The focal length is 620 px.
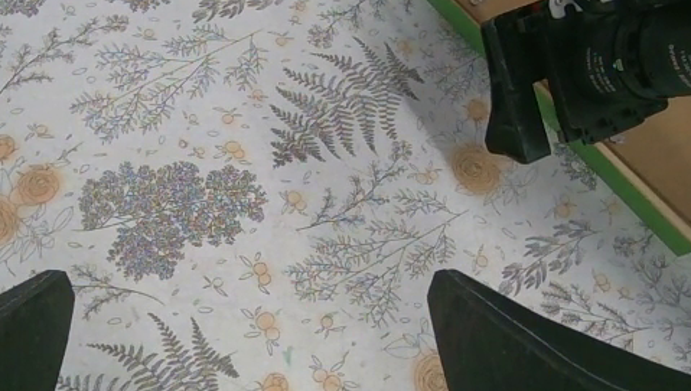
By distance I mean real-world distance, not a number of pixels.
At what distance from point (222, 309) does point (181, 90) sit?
173 mm

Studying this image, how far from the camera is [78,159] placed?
0.421m

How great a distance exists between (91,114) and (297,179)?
16.0 centimetres

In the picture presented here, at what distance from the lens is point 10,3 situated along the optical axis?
0.453 meters

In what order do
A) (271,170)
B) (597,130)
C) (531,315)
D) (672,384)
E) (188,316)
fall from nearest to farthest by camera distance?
(672,384) → (531,315) → (188,316) → (597,130) → (271,170)

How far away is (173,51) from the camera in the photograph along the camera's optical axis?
0.478 m

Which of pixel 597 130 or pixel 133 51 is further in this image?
pixel 133 51

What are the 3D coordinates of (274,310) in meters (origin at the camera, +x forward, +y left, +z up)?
(0.421, 0.049, -0.079)

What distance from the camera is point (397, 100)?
0.520 m

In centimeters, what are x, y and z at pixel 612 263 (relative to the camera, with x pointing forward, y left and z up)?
(51.7, -20.7, -5.3)

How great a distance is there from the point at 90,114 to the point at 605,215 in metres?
0.415

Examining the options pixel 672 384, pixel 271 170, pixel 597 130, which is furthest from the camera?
pixel 271 170

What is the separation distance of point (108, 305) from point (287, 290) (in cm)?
12.1

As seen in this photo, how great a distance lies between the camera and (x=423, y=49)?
1.800ft

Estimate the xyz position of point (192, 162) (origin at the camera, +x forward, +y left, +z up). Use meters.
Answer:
(0.446, 0.113, 0.024)

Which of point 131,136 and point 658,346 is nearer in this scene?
point 131,136

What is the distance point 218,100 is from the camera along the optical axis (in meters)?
0.472

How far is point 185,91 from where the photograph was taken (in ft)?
1.532

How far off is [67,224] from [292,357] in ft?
0.581

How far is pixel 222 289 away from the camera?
416mm

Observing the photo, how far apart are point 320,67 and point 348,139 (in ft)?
0.224

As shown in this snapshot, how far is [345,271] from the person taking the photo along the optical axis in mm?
448

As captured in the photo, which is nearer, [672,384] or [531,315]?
[672,384]
